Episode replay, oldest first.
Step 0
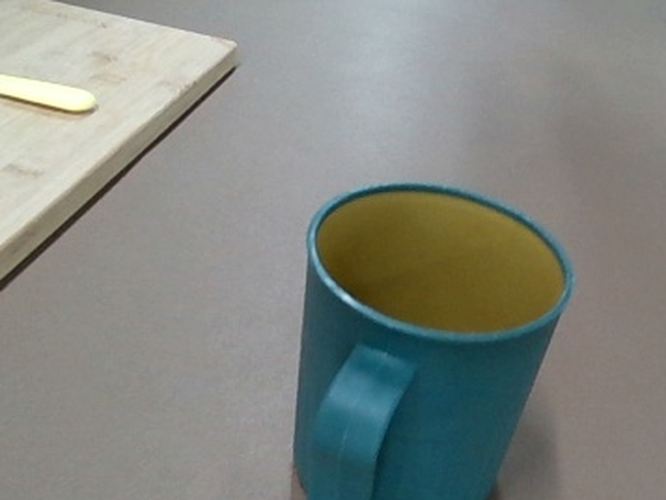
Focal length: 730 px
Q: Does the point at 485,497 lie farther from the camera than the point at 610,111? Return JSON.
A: {"result": false}
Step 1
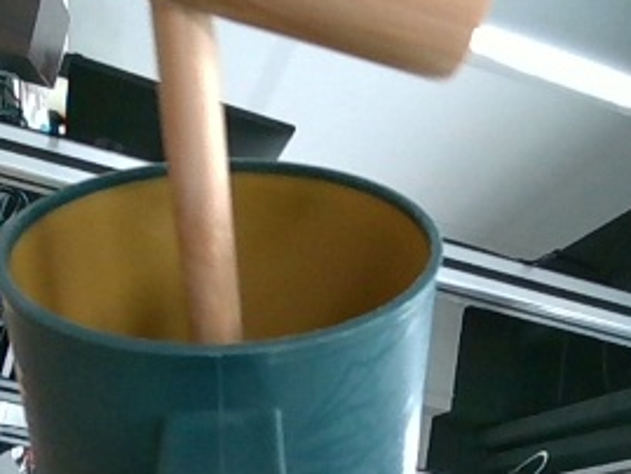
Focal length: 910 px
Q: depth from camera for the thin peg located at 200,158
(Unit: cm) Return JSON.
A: {"result_cm": 14.7}
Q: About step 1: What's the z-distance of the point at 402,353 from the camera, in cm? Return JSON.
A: {"result_cm": 15.0}
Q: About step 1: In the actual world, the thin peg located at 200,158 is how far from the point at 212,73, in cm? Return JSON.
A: {"result_cm": 1.3}
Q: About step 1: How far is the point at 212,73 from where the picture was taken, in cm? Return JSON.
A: {"result_cm": 14.6}
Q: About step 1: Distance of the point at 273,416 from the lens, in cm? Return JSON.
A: {"result_cm": 13.5}
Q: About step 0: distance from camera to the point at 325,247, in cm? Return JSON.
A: {"result_cm": 23.1}
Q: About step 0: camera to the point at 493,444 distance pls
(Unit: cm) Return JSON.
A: {"result_cm": 22.3}
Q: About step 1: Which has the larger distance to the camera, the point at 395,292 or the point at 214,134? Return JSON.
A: {"result": "point at 395,292"}
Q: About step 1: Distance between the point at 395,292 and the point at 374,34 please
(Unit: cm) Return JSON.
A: {"result_cm": 7.2}
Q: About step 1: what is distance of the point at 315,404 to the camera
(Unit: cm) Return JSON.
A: {"result_cm": 13.9}
